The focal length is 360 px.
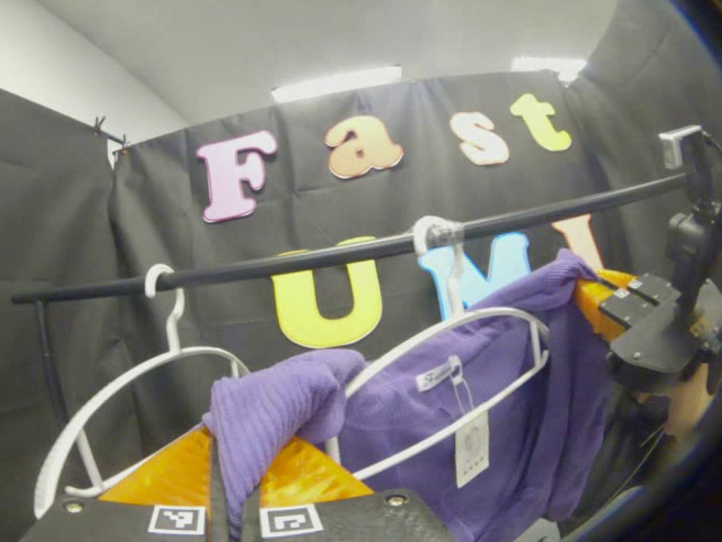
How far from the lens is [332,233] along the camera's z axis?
3.306 ft

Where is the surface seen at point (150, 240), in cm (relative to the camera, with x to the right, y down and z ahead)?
(-68.3, -10.9, 99.4)

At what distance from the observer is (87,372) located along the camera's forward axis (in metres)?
0.756

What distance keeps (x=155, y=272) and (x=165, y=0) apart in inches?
84.46

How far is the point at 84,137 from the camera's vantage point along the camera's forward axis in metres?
0.957

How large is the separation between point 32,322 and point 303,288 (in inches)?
30.27

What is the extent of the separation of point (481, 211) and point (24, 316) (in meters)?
1.299

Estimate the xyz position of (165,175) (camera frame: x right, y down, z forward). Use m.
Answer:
(-0.680, -0.391, 1.064)

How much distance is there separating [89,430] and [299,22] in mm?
2662

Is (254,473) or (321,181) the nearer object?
(254,473)

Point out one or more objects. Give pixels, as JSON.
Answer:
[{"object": "purple sweater", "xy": [410, 437]}]

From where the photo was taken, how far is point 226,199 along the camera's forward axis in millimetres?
1034

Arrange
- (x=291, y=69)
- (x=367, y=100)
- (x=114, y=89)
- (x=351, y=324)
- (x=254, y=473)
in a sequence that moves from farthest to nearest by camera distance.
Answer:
(x=291, y=69), (x=114, y=89), (x=367, y=100), (x=351, y=324), (x=254, y=473)

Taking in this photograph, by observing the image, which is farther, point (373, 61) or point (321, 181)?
point (373, 61)

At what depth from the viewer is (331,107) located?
111.2 cm

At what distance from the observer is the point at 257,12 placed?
1583mm

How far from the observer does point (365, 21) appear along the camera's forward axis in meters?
1.826

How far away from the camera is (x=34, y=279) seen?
25.48 inches
